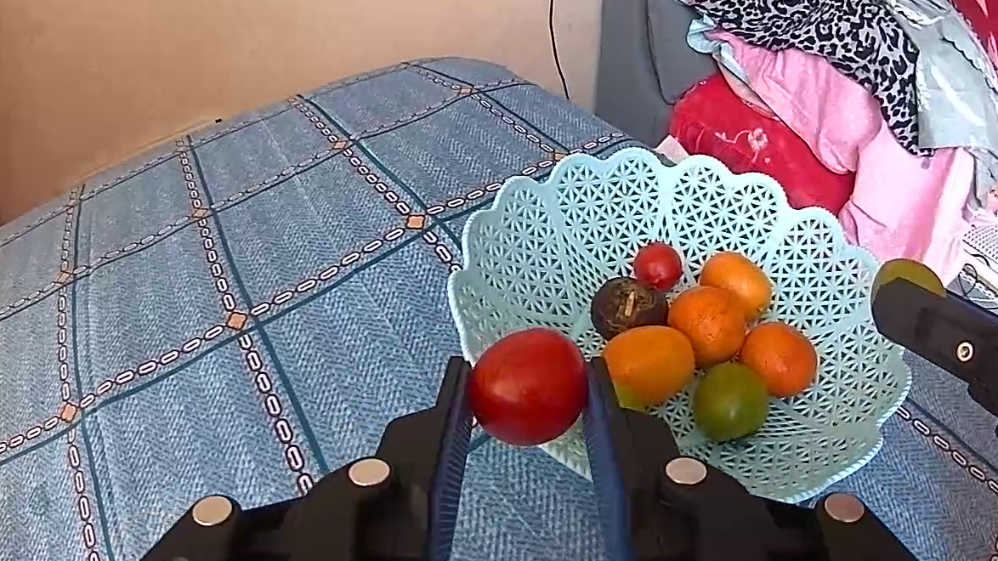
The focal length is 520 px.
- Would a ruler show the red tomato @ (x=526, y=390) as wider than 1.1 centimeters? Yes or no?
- yes
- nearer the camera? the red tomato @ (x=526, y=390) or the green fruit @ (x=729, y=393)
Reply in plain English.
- The red tomato is in front.
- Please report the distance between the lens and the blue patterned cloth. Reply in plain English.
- I'd estimate 27.1 centimeters.
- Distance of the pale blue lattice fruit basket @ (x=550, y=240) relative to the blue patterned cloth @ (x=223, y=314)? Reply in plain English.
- Approximately 19.6 centimeters.
